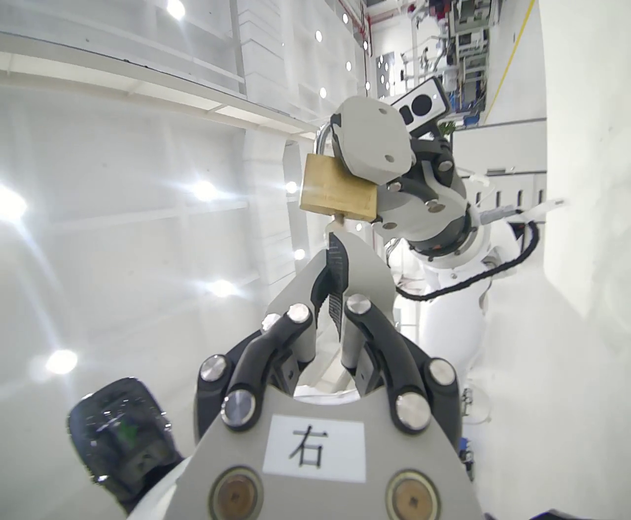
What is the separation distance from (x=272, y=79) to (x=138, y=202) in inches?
114.09

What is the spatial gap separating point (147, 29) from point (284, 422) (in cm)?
415.1

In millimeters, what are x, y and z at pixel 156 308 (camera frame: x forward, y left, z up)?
(2871, 2053, -787)

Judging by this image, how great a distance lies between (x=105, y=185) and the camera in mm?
2411

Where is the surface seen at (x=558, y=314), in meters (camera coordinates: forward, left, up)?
(1.720, -1.859, -0.538)

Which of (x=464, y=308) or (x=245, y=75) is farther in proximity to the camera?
(x=245, y=75)

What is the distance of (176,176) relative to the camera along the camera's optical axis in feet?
9.812

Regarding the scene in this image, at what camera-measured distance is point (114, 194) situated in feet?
8.161

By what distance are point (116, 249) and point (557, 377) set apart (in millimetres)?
4191

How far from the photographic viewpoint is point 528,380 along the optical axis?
199.6 centimetres

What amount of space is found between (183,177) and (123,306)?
1736mm

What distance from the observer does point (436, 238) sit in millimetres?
228

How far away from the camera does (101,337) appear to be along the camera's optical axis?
2.373m

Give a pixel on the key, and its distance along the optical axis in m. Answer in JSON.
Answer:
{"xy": [337, 223], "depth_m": 0.136}

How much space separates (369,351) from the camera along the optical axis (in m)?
0.085

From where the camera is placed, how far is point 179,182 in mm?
3020

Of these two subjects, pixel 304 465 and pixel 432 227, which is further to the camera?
pixel 432 227

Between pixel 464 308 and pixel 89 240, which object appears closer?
pixel 464 308
